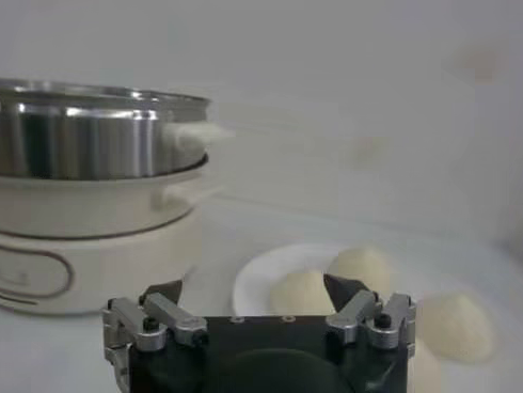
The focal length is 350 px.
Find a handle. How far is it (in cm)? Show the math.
Position in the image: (191, 136)
Edges: (198, 122), (198, 148)
Span in pixels = 148 − 122 = 26 px
Physical span ≈ 2.5 cm
Depth = focal length × physical span ÷ span in pixels = 350 × 2.5 ÷ 26 = 33.7 cm
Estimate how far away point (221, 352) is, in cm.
14.2
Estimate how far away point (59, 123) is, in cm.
26.1
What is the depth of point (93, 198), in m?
0.290
